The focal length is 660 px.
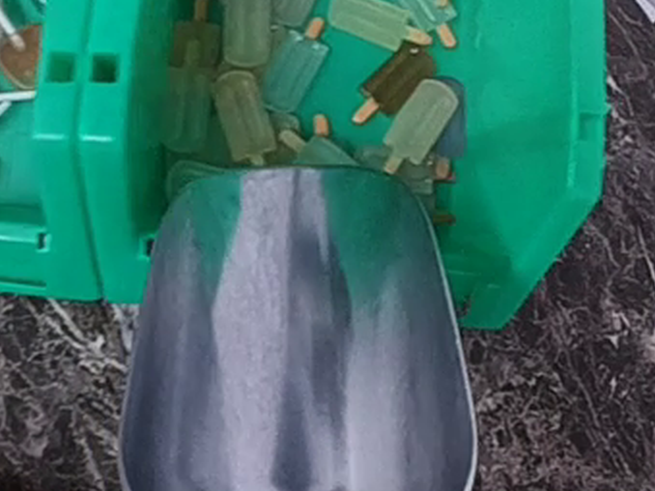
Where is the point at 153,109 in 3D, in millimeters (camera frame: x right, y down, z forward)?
(-46, -37, 170)

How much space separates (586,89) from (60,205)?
0.434ft

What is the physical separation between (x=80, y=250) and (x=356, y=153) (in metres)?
0.095

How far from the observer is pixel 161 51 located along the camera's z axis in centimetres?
17.4

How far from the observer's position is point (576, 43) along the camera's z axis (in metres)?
0.155

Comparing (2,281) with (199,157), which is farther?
(199,157)

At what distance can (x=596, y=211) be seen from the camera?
0.316 metres

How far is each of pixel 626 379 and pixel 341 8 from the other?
22.3 cm

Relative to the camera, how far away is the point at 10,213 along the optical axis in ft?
0.588

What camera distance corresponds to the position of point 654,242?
0.324 metres

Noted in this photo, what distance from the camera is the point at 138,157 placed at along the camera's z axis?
15.4 centimetres

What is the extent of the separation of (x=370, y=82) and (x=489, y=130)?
1.73 inches

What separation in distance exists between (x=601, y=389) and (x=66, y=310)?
9.62 inches

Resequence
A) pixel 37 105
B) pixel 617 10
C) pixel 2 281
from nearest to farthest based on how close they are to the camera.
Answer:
pixel 37 105, pixel 2 281, pixel 617 10

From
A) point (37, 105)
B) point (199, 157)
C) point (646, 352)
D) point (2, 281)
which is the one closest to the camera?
point (37, 105)

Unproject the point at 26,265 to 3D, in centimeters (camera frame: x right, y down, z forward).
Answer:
(-8.5, 0.5, 17.3)

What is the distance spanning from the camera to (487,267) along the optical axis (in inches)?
7.39

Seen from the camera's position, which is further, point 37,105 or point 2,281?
point 2,281

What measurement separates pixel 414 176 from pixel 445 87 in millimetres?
33

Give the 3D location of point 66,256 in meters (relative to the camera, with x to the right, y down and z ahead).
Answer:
(-0.069, 0.002, 0.167)

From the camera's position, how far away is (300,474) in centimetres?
8.9

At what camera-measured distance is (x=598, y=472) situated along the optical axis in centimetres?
28.8

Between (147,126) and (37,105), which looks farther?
(147,126)
